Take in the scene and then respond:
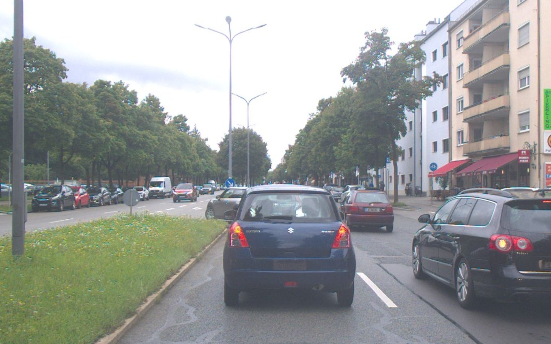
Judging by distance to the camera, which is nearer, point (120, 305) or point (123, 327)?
point (123, 327)

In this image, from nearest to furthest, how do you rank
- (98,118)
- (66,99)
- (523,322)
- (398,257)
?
(523,322) → (398,257) → (66,99) → (98,118)

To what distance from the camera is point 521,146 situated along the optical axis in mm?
43325

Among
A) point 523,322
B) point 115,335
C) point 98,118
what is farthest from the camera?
point 98,118

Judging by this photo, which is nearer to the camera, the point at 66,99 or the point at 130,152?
the point at 66,99

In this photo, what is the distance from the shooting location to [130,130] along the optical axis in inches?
2674

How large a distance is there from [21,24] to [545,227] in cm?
803

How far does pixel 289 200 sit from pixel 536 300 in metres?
2.96

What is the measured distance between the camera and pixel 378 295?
919 cm

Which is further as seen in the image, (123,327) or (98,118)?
(98,118)

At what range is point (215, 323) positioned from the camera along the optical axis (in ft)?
25.7

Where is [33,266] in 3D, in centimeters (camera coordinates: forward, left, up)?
(972, 356, -133)

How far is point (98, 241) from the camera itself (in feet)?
45.9

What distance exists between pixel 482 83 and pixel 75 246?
148 feet

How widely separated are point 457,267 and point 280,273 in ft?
8.18

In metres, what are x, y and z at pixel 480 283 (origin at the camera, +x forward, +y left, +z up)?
(7.86, -2.48, -1.29)

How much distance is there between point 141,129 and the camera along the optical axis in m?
73.0

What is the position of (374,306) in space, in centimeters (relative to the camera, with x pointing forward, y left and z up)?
(816, -124, -161)

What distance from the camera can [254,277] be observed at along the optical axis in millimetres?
7786

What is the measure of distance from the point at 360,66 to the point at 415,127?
29.3 m

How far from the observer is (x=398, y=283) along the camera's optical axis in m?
10.0

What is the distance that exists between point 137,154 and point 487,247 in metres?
62.9

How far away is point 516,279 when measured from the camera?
22.8 feet
